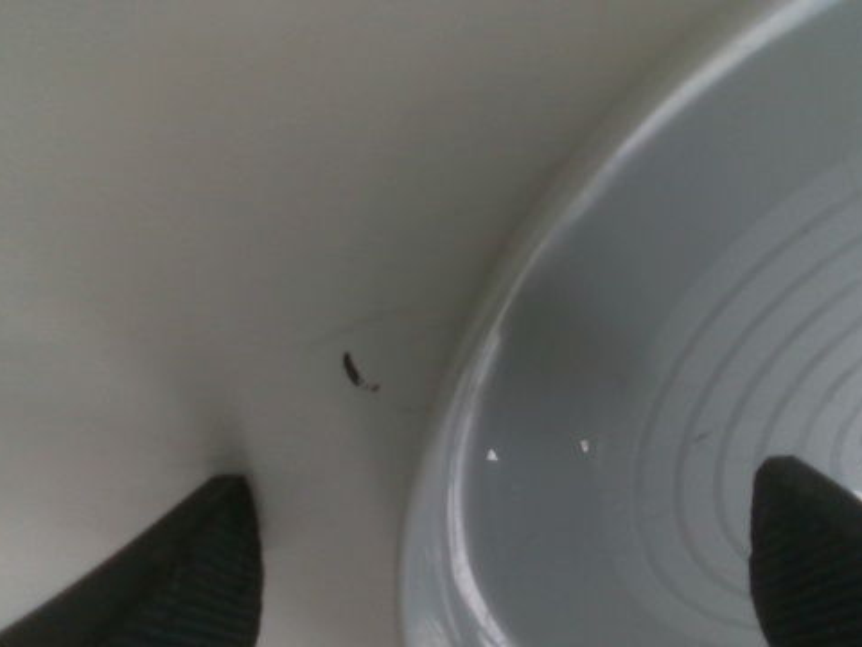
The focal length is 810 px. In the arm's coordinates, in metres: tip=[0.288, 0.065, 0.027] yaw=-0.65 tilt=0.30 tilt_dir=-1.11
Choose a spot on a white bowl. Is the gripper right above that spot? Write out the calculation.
White bowl: at (773, 295)
Going straight down, the gripper lands at: (499, 512)
Gap right in the picture ≈ 0.041 m
Gap up in the picture ≈ 0.031 m
Picture right, in the arm's axes = (cos(yaw), sin(yaw)) = (cos(-0.65), sin(-0.65)) = (0.796, -0.605)
Picture up, in the arm's axes = (-sin(yaw), cos(yaw)) = (0.605, 0.796)
Move = gap right * picture right + gap up * picture up = 0.041 * (0.796, -0.605) + 0.031 * (0.605, 0.796) = (0.051, 0.000) m
Target = tip + move = (0.288, 0.065) + (0.051, 0.000) = (0.339, 0.065) m
Length of the move = sqrt(0.051^2 + 0.000^2) = 0.051 m
Lined up (within 0.02 m)? 0.051 >= 0.02, so no
